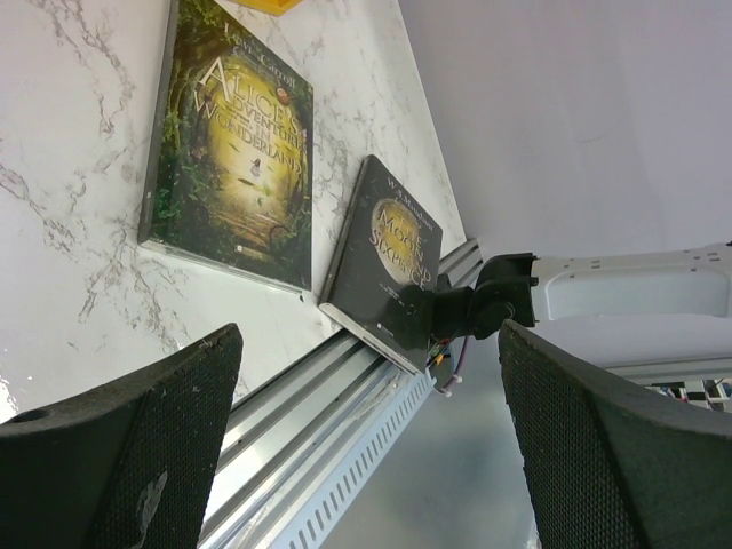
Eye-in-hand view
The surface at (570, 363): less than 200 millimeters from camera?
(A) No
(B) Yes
B
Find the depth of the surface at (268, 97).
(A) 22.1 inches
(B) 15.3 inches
B
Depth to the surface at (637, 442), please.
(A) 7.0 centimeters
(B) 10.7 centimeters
A
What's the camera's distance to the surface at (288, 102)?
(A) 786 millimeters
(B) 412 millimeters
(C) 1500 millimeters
B
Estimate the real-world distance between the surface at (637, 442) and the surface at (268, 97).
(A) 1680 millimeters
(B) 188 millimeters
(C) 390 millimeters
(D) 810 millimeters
C
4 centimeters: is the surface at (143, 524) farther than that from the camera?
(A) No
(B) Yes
B
